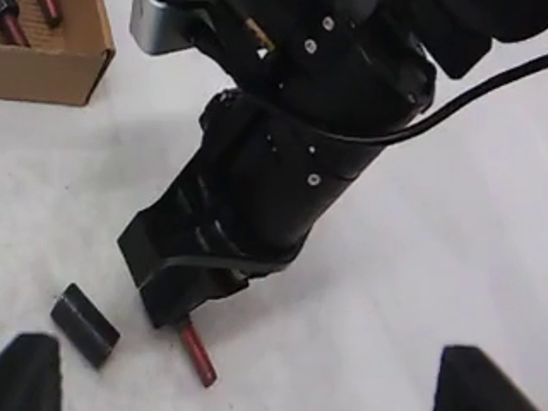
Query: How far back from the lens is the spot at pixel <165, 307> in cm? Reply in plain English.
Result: Around 37.9 cm.
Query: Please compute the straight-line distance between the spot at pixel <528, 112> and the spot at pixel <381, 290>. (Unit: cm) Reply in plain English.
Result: Around 27.6 cm, point to point.
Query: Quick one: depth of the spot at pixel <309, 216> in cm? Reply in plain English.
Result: I'd estimate 32.8 cm.
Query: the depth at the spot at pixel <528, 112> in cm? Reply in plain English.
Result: About 68.9 cm.
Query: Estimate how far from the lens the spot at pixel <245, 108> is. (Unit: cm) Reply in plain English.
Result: The depth is 31.2 cm.
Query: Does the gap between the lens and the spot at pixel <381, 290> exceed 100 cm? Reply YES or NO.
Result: NO
